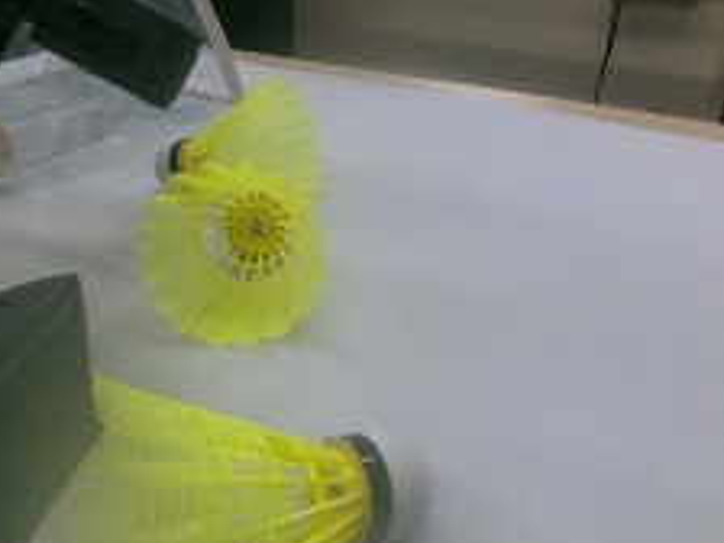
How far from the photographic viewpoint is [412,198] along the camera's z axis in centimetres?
35.1

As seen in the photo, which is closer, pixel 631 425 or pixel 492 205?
pixel 631 425

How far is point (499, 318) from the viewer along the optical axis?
258 millimetres

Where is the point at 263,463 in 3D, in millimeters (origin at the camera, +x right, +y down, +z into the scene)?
(-20, 39, 143)

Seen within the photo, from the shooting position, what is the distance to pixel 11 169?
1.264 feet

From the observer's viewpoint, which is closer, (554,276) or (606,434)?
(606,434)

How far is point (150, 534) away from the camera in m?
0.122

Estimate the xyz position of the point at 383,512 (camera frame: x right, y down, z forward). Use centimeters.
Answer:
(0.5, 5.4, 15.9)

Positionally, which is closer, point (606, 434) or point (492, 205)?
point (606, 434)

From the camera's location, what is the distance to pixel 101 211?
1.122ft

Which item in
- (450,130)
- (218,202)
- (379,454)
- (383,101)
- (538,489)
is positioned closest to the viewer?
(379,454)

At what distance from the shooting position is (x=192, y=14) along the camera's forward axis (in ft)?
1.436

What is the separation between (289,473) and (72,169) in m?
0.297

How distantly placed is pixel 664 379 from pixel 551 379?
3.6 cm

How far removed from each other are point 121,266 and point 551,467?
0.191 meters

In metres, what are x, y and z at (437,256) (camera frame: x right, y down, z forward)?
(0.032, -0.006, 0.299)

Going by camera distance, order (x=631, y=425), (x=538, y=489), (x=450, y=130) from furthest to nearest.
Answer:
(x=450, y=130) → (x=631, y=425) → (x=538, y=489)

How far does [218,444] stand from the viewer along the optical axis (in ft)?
0.457

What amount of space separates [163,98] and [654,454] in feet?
0.546

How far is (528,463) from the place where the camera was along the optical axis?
0.196m

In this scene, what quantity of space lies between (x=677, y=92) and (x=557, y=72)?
0.901 ft

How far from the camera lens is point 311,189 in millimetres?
351

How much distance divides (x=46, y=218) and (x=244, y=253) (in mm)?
118
